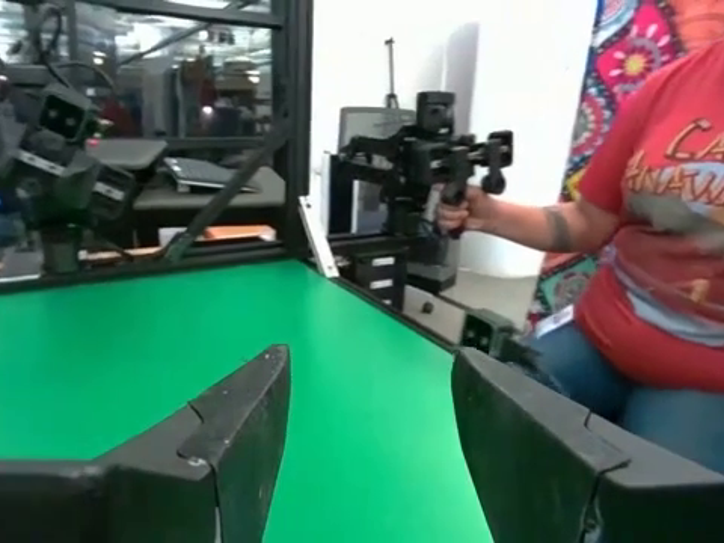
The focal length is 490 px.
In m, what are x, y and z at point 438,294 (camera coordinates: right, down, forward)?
(0.486, 0.153, 3.225)

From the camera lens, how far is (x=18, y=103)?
50.9cm

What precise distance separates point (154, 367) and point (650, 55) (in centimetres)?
197.2

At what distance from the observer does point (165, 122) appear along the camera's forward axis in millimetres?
3330

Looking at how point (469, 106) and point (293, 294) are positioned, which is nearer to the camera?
point (293, 294)

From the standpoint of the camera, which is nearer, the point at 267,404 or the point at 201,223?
the point at 267,404

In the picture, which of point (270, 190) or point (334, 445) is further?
point (270, 190)

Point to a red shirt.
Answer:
[682, 227]

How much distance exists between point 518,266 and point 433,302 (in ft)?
2.455

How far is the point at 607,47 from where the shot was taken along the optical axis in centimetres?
192.3

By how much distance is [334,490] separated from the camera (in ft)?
1.152

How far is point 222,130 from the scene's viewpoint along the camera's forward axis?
11.486 ft

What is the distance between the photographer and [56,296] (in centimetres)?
64.0

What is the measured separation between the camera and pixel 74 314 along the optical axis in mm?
592

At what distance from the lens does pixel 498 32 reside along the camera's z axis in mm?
3044

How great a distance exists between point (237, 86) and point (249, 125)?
28.4 centimetres

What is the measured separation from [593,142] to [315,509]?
204.8 centimetres

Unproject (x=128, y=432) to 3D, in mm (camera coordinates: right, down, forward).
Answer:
(-193, 133, 387)
